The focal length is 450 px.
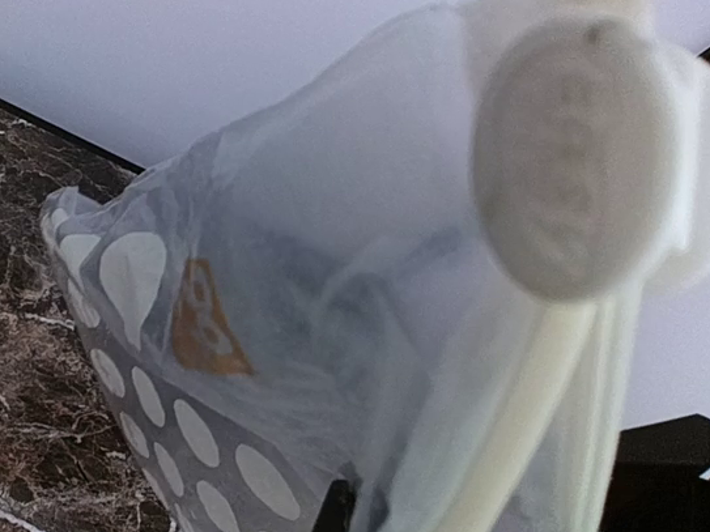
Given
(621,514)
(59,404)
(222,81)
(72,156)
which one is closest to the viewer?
(621,514)

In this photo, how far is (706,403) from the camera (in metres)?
0.44

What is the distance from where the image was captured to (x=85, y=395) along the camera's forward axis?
0.920 feet

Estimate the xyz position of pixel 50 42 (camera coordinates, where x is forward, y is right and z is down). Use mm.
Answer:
(319, -287, -211)

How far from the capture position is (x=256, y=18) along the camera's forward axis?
0.38 metres

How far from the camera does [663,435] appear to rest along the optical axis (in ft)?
0.39

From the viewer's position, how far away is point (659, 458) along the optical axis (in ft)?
0.37

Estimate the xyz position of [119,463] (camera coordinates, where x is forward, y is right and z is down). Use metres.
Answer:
(0.274, -0.170, 0.144)

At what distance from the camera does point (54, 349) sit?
27.7 cm

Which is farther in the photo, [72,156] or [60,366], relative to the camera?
[72,156]

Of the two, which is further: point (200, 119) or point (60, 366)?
point (200, 119)

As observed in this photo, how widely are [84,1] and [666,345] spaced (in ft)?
2.54

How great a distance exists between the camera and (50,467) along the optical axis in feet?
0.75

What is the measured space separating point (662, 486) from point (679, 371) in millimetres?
487

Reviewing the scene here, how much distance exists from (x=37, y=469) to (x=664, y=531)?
13.36 inches

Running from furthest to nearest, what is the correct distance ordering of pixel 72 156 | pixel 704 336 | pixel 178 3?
1. pixel 704 336
2. pixel 72 156
3. pixel 178 3

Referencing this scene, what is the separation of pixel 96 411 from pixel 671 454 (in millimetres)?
342

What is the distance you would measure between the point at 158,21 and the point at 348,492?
42.2 centimetres

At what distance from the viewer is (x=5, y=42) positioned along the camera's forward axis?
297 mm

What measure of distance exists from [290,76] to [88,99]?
8.57 inches

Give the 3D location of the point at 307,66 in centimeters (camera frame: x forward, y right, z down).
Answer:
(43.8, -4.9, -21.0)

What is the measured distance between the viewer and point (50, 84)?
352mm
